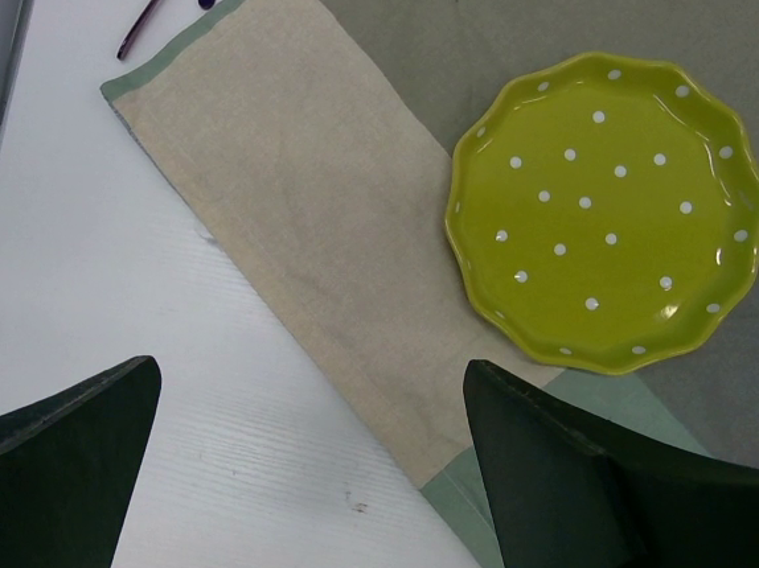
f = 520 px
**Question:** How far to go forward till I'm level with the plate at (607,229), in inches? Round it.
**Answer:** 7

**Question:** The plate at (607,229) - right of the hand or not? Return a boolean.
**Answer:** true

